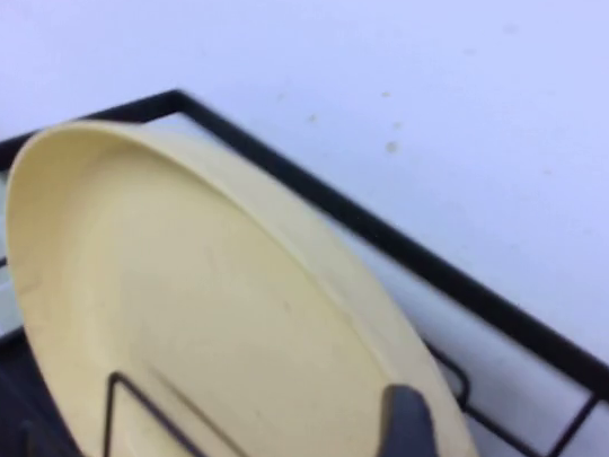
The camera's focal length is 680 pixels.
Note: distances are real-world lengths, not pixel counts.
Point (506, 261) from point (443, 301), distance? 1.5 inches
Point (266, 116) from point (315, 317), distance? 5.7 inches
Point (594, 386) from point (513, 179), distance? 3.2 inches
Camera distance of point (266, 116)? 12.1 inches
Which is closer: point (594, 386), point (294, 423)? point (294, 423)
By what amount is point (443, 301) deeper than point (513, 179)? 1.6 inches
Depth estimate for point (315, 317), please. 7.3 inches
